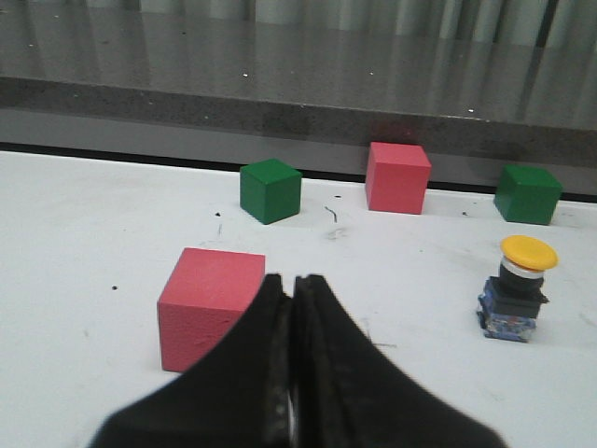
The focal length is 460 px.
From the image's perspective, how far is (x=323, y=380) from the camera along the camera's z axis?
7.8 cm

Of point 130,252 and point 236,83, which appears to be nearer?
point 130,252

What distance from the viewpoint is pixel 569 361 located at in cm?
34.1

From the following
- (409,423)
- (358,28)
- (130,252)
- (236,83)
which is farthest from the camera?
(358,28)

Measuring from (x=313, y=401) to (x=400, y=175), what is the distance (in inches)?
17.16

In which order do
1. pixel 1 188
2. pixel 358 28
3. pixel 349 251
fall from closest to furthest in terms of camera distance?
pixel 349 251 → pixel 1 188 → pixel 358 28

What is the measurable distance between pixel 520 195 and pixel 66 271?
0.460 meters

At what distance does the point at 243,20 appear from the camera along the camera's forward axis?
3.718 feet

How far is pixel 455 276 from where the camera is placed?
0.425 m

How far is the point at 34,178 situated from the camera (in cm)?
53.3

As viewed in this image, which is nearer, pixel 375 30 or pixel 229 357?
pixel 229 357

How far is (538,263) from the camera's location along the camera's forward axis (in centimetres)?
31.9

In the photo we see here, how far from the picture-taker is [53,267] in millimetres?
395

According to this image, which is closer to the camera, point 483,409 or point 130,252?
point 483,409

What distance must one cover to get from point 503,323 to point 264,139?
343 mm

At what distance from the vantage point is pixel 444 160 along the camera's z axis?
56.7 centimetres

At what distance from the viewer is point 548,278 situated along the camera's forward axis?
1.420ft

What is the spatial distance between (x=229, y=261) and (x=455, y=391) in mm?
176

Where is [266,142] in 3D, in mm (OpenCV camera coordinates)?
(-41, -77, 574)

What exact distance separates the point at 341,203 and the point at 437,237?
11.4 centimetres

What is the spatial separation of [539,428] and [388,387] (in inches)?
11.12

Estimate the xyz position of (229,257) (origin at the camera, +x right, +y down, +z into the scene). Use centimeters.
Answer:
(-5.0, 3.8, 32.5)

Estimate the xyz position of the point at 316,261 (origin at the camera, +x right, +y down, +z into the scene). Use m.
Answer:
(0.016, 0.055, 0.429)
